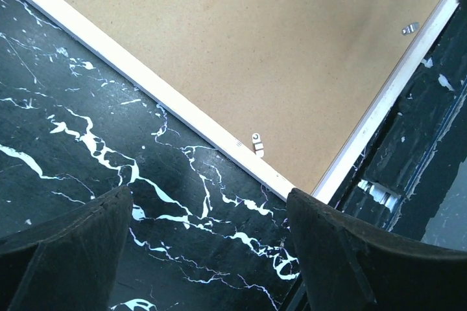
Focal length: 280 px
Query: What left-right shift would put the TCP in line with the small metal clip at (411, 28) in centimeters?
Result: Right by 21.2 centimetres.
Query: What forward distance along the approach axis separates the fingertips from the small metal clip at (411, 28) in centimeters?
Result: About 21.1 centimetres.
